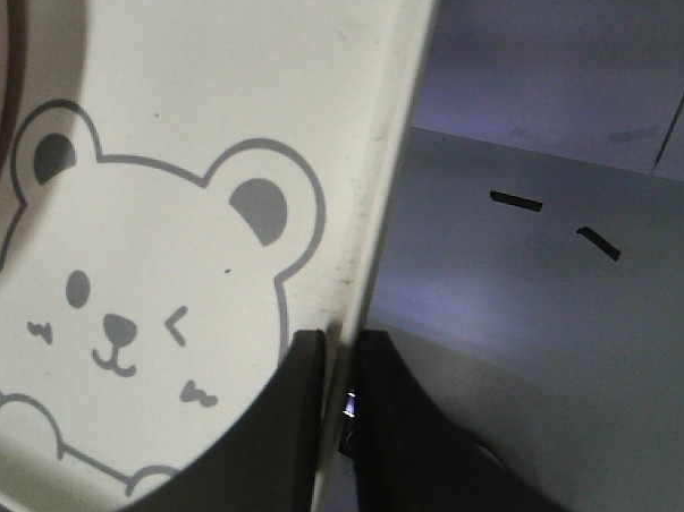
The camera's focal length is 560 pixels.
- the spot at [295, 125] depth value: 15.2 cm.
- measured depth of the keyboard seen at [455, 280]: No keyboard in this image.
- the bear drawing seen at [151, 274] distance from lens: 16.9 cm.
